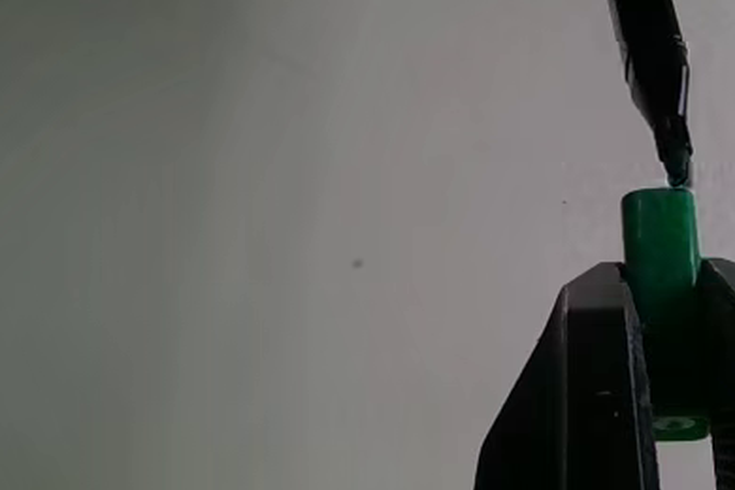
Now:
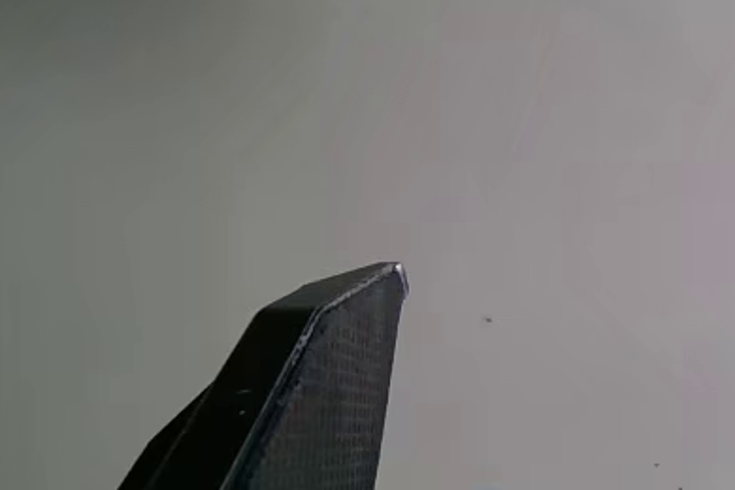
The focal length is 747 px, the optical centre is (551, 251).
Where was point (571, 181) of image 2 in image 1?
hidden
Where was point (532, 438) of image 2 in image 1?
hidden
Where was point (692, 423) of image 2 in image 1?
out of view
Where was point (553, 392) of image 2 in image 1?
hidden
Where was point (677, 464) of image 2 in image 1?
out of view
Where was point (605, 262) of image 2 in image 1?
hidden
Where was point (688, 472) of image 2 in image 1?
out of view
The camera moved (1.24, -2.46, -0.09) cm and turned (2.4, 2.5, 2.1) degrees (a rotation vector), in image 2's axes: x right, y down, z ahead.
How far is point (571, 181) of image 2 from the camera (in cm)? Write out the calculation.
Match in image 1: hidden, so can't triangulate
Depth by eye ≈ 24.5 cm
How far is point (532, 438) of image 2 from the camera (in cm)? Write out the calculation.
Match in image 1: hidden, so can't triangulate
Depth by eye ≈ 19.8 cm
